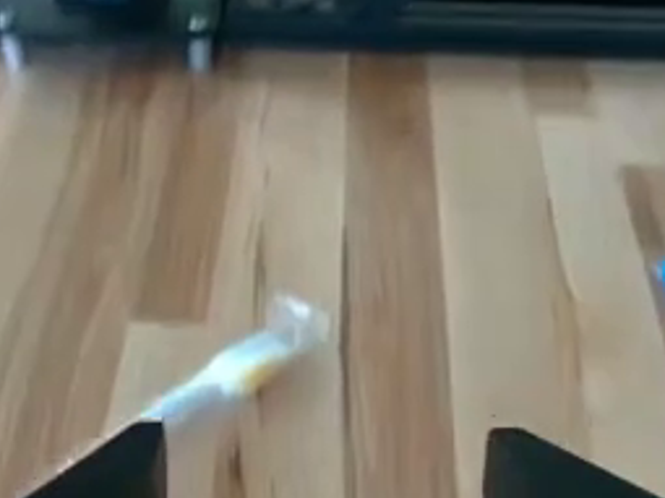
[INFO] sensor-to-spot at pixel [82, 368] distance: 33.1 centimeters
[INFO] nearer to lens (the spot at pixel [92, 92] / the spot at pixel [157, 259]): The spot at pixel [157, 259]
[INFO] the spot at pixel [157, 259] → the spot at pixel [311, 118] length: 12.6 centimeters
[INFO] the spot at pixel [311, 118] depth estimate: 45.4 centimeters
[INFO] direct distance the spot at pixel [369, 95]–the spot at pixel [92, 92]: 15.0 centimeters
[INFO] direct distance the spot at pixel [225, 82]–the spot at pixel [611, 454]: 28.2 centimeters
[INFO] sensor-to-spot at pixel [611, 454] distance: 31.5 centimeters
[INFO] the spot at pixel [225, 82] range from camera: 47.4 centimeters
